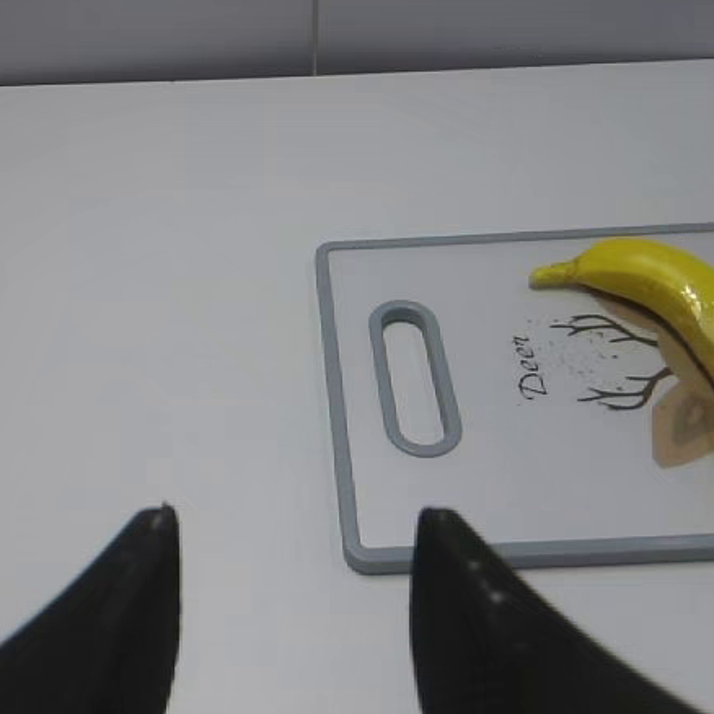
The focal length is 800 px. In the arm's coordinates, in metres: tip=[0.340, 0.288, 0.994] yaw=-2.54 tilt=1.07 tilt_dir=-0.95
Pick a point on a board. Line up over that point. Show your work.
Board: at (343, 478)
Spot straight below the gripper: below the picture
Gap right in the picture ≈ 0.022 m
Gap up in the picture ≈ 0.162 m
Picture right, in the arm's axes = (cos(yaw), sin(yaw)) = (cos(-2.54), sin(-2.54)) = (-0.824, -0.566)
Picture up, in the arm's axes = (-sin(yaw), cos(yaw)) = (0.566, -0.824)
Move = gap right × picture right + gap up × picture up = 0.022 × (-0.824, -0.566) + 0.162 × (0.566, -0.824) = (0.074, -0.146) m
New position = tip + move = (0.340, 0.288) + (0.074, -0.146) = (0.414, 0.142) m
Length of the move = √(0.074² + (-0.146)²) = 0.164 m
Lined up already (within 0.02 m)? 0.164 ≥ 0.02, so no
